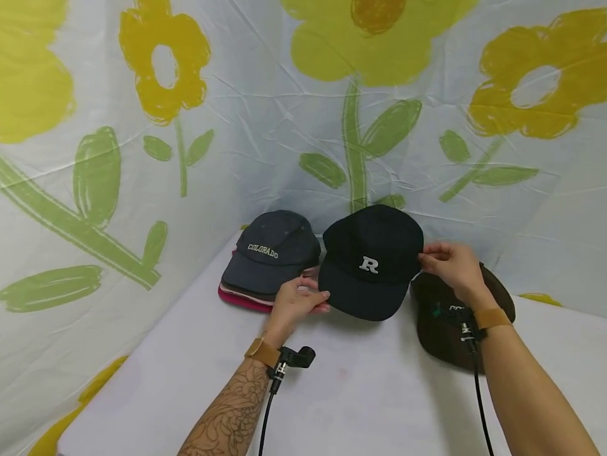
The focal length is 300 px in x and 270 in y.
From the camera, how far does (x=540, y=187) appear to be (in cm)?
53.0

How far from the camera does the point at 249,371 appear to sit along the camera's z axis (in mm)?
417

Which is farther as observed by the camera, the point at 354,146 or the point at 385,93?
the point at 354,146

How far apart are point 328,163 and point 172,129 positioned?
1.008 feet

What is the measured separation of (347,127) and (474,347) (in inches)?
17.92

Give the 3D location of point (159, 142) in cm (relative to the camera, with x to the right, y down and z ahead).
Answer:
(-23.4, -15.4, 47.4)

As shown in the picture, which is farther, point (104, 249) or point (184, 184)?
point (184, 184)

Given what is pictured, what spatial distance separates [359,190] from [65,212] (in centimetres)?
51.4

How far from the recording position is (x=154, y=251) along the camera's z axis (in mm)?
543

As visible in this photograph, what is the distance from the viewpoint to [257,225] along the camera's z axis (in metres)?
0.696

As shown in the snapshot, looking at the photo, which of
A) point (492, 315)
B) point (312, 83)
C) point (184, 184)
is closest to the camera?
point (492, 315)

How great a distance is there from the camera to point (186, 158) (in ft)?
1.787

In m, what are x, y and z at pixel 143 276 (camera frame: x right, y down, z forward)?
(-0.293, 0.099, 0.535)

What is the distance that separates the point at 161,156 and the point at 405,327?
0.591m

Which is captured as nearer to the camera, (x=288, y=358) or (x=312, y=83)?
(x=288, y=358)

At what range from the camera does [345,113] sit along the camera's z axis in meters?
0.547

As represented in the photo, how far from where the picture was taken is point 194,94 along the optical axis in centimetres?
51.7

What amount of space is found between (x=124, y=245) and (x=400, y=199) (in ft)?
1.728

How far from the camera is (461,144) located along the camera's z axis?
51.6 cm

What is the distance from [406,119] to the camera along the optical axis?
1.708 feet

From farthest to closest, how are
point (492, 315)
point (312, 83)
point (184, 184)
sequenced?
point (184, 184) → point (312, 83) → point (492, 315)

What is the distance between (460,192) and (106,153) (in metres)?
0.593

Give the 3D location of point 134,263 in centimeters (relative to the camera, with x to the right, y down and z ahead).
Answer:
(-29.1, 6.7, 50.1)
